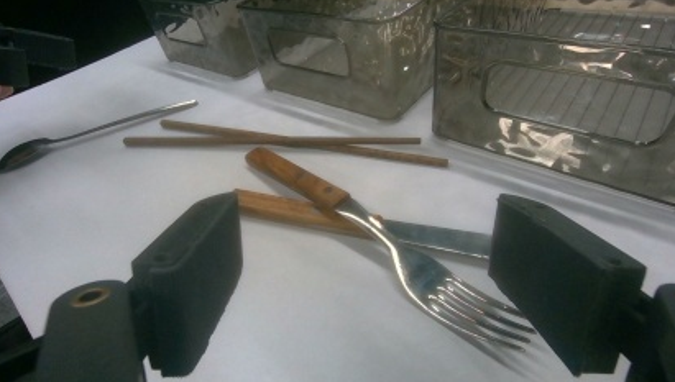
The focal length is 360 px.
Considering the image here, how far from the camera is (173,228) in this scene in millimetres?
79

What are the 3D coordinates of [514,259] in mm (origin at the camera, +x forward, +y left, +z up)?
(80, -40, -15)

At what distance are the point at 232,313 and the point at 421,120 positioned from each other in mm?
187

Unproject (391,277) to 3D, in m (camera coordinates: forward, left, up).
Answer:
(0.176, -0.027, -0.043)

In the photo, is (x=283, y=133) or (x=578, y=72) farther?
(x=283, y=133)

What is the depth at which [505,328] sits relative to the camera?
150 millimetres

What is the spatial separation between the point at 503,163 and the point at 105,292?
0.22m

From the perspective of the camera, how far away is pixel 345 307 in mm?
168

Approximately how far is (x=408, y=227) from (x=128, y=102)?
0.34m

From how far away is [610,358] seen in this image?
6.2 cm

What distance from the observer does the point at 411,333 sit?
0.15 m

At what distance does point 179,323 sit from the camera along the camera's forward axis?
0.221 ft

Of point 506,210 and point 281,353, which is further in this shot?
point 281,353

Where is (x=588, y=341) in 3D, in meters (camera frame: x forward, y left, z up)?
(0.061, -0.043, -0.026)

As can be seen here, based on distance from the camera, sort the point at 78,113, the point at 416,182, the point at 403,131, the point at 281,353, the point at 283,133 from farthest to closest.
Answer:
the point at 78,113
the point at 283,133
the point at 403,131
the point at 416,182
the point at 281,353

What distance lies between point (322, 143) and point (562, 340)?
0.21 meters

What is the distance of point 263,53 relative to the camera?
310 mm

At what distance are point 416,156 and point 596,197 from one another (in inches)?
3.99

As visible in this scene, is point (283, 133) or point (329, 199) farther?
point (283, 133)

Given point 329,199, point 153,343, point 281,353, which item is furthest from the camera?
point 329,199

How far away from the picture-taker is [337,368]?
0.486 feet

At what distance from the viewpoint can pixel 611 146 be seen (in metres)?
0.18

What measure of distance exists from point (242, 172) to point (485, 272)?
170 millimetres
